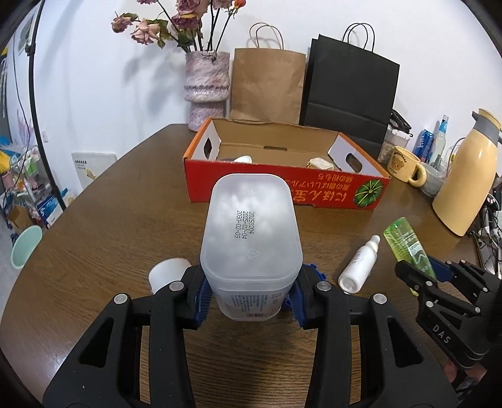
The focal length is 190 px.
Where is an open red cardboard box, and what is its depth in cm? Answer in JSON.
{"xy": [324, 187], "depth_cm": 26.3}
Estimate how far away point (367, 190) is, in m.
0.268
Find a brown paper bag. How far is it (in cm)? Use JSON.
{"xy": [267, 88], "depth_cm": 46.2}
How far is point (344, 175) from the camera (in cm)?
24.9
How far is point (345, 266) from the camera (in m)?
0.203
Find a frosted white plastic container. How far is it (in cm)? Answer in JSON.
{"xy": [249, 232], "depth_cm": 7.6}
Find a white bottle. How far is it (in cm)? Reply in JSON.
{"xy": [361, 267], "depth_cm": 17.1}
